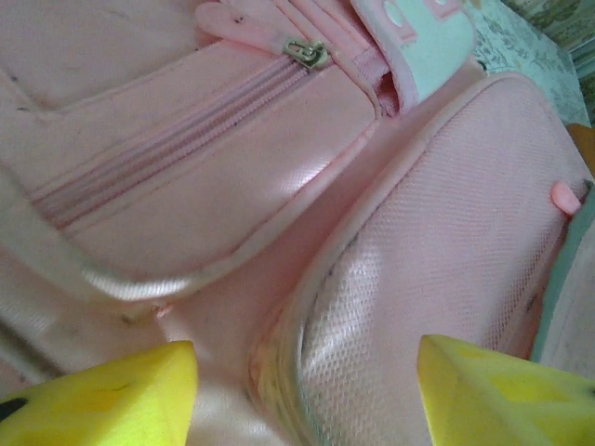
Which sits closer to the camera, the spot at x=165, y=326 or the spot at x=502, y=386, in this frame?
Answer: spot at x=502, y=386
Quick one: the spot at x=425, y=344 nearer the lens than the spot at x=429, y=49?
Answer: yes
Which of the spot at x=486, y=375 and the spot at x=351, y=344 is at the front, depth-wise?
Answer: spot at x=486, y=375
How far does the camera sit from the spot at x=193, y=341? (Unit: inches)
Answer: 3.8
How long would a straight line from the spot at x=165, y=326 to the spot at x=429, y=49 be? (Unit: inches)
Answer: 6.4
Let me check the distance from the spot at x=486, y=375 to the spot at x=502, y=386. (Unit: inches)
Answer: 0.2
